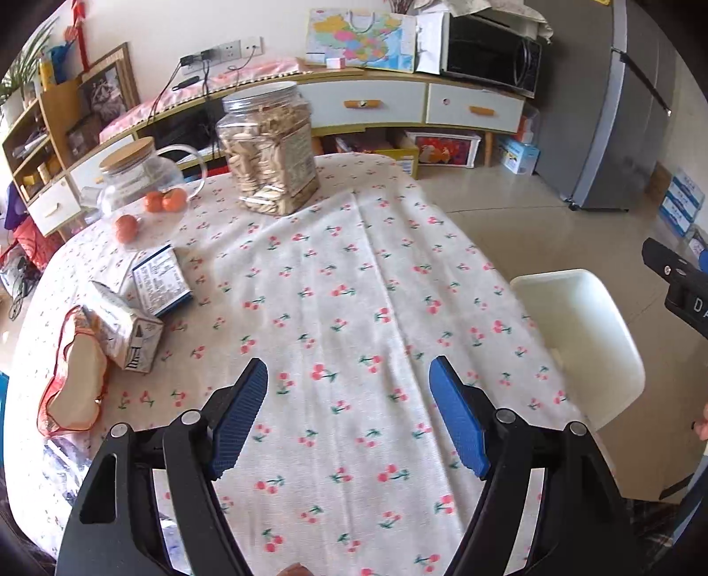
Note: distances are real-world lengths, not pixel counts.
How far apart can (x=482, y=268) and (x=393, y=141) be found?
1.011 metres

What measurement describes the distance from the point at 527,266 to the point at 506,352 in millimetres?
645

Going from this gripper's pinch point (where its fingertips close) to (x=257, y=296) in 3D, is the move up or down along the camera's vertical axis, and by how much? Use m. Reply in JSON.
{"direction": "up", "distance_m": 0.032}

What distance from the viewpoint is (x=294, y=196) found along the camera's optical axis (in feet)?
1.002

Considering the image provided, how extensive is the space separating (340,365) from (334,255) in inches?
4.52

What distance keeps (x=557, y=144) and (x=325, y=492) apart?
1.437 metres

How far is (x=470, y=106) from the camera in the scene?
2.610 ft

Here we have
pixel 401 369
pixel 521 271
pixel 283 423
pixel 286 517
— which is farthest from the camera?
pixel 521 271

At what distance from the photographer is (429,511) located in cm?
12.6

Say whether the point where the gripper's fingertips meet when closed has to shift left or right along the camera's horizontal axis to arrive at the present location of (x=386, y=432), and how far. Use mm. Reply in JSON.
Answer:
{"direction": "right", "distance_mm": 26}

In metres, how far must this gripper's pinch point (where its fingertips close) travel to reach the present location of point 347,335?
0.082

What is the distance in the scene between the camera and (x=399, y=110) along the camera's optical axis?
0.801 metres

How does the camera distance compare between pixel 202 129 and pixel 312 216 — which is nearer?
pixel 312 216

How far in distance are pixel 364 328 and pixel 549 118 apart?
1372mm

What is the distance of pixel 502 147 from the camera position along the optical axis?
1069mm

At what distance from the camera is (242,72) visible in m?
0.621

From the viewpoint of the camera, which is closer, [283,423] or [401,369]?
[283,423]

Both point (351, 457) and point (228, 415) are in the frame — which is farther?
point (351, 457)

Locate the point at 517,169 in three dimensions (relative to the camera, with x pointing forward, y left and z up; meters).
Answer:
(1.034, -0.818, 0.602)

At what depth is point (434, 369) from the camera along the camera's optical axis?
106mm

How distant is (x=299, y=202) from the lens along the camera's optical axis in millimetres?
317

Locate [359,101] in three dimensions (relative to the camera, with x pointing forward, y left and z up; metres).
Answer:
(0.754, -0.036, 0.647)

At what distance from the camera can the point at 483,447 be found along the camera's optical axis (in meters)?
0.060

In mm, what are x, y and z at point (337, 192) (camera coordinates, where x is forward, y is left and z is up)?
(332, 15, 130)

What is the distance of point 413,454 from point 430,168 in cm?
112.2

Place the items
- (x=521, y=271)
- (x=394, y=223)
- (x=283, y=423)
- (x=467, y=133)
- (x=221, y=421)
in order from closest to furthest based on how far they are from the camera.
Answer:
(x=221, y=421)
(x=283, y=423)
(x=394, y=223)
(x=521, y=271)
(x=467, y=133)

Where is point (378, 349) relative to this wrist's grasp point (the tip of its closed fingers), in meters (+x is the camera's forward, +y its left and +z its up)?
(0.072, -0.023, -0.008)
